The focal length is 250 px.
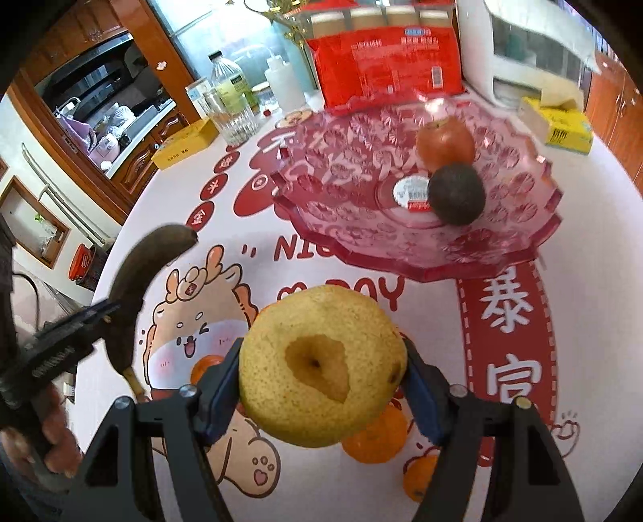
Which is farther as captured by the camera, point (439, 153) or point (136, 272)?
point (439, 153)

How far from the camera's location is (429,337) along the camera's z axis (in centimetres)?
17.8

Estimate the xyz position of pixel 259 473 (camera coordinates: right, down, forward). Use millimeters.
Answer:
(-55, 170, 156)

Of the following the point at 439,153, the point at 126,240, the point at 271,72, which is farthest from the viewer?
the point at 126,240

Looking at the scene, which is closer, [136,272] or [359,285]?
[136,272]

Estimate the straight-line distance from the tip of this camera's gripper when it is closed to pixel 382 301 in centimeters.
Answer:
9.0

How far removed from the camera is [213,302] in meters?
0.250

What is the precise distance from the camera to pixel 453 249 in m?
0.177

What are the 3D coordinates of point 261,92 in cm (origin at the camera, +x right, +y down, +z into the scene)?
(-13.7, -41.0, 42.2)

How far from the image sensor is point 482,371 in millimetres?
152

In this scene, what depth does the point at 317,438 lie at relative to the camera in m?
0.073

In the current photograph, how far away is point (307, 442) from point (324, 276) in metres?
0.165

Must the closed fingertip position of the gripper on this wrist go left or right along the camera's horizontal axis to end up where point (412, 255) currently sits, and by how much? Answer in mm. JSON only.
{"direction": "right", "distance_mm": 62}

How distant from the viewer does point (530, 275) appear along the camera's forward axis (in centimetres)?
17.0

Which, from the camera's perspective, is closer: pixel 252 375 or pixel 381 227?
pixel 252 375

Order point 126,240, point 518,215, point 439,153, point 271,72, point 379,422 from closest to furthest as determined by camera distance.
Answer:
point 379,422 < point 518,215 < point 439,153 < point 271,72 < point 126,240

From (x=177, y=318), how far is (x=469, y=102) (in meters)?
0.445

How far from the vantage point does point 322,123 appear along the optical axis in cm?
25.2

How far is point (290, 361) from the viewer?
79 millimetres

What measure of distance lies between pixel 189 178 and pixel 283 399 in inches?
19.14

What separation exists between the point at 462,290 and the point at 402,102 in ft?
0.799

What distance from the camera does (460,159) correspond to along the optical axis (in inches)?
7.73

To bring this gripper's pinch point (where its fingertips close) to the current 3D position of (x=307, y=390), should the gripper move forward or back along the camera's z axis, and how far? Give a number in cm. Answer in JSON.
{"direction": "back", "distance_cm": 5.5}

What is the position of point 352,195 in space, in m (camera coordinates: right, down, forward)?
(0.032, -0.087, 0.252)

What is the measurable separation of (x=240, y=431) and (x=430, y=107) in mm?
417

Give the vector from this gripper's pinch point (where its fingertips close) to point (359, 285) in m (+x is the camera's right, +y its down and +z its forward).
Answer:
(0.032, -0.029, 0.086)

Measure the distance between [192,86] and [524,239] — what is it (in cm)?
74.0
